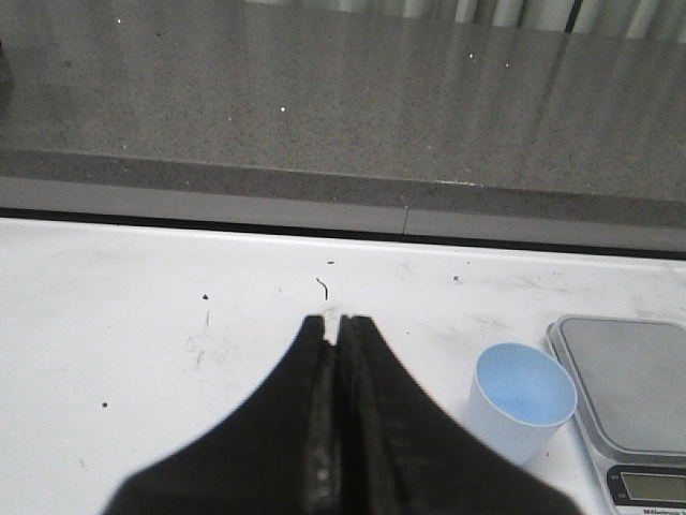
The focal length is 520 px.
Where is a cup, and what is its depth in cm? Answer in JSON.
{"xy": [522, 396], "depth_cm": 45.1}
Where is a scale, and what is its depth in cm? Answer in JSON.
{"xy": [625, 365], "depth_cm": 47.9}
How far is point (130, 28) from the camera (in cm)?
88.9
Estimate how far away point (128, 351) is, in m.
0.490
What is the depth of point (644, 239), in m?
0.656
